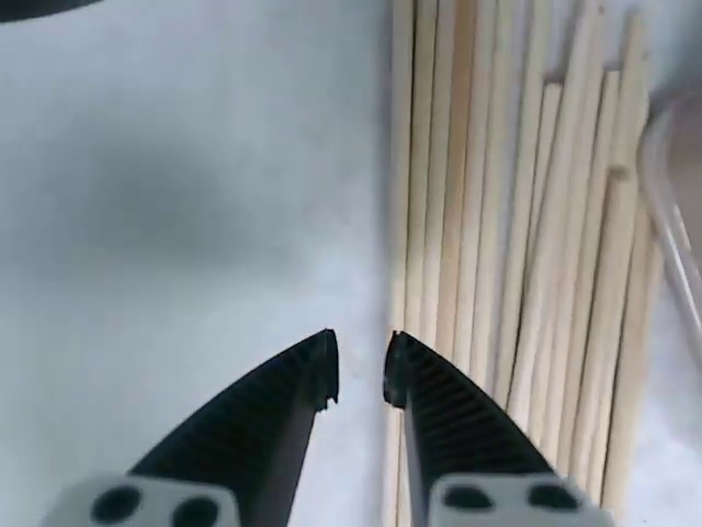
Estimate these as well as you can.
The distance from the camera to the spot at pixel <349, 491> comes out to 6.8 inches.
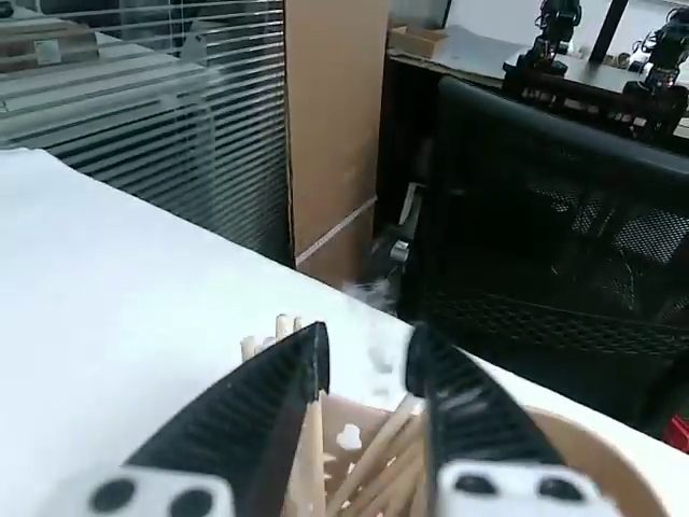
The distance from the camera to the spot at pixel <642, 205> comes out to 18.4 inches.
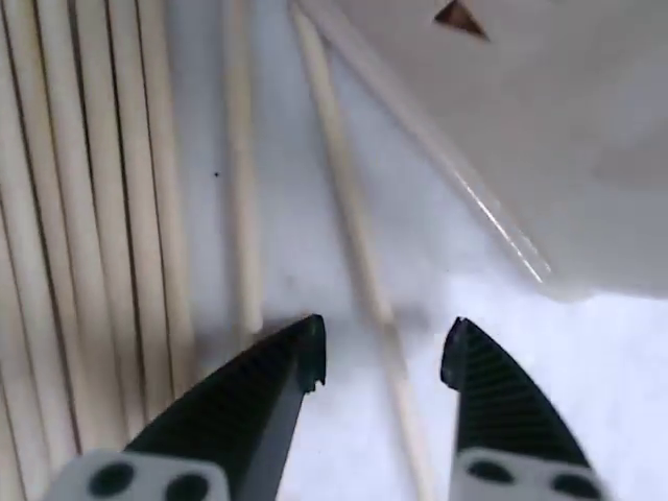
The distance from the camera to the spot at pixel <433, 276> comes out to 5.9 inches.
